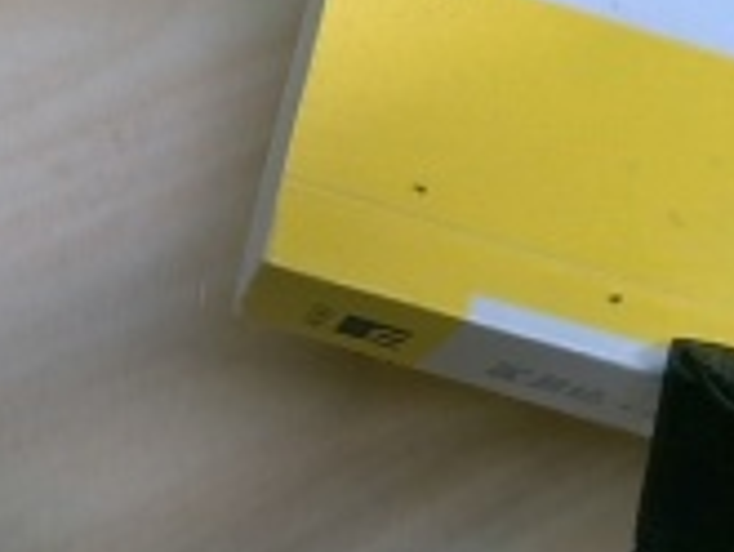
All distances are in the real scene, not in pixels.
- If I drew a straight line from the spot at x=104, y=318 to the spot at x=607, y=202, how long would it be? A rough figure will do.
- Best guess: 7 centimetres.
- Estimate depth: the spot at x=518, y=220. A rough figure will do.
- It's roughly 11 centimetres from the lens.
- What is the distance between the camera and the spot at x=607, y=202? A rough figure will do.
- Depth: 12 centimetres.
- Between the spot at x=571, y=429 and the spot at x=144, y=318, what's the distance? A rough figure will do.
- My estimate is 7 centimetres.
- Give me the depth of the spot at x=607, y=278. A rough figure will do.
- That's 11 centimetres.
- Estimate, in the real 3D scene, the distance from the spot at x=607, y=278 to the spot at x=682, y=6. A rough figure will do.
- I'd say 4 centimetres.
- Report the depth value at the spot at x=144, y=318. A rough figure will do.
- It's roughly 14 centimetres from the lens.
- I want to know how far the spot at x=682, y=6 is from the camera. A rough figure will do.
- Somewhere near 13 centimetres.
